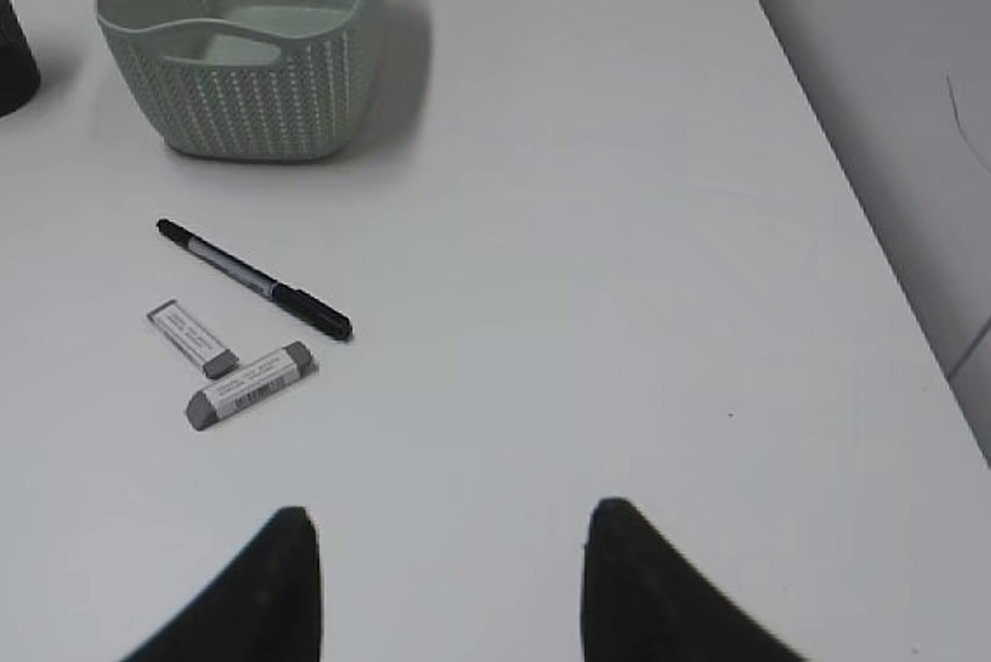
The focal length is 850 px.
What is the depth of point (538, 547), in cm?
37.2
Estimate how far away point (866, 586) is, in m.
0.363
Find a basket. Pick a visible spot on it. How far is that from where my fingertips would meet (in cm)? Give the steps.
Where the fingertips would meet: pixel (457, 567), depth ~ 12.1 cm
Basket: pixel (239, 79), depth ~ 46.9 cm
Forward = object depth - fingertip depth = 46.9 - 12.1 = 34.8 cm
Right of the fingertips ~ -12.2 cm
Down from the fingertips ~ -19.3 cm
Straight-line distance = sqrt(forward**2 + right**2 + down**2) = sqrt(34.8**2 + (-12.2)**2 + (-19.3)**2) = 41.6 cm
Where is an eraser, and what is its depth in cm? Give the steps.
Position in the image: (281, 367)
Opposite edges: (189, 416), (310, 353)
Span in the image = sqrt((310 - 189)**2 + (416 - 353)**2) = 136 px
Actual span ~ 6.4 cm
Depth = focal length * actual span / span in the image = 850 * 6.4 / 136 = 40.0 cm
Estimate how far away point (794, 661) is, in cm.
8.0
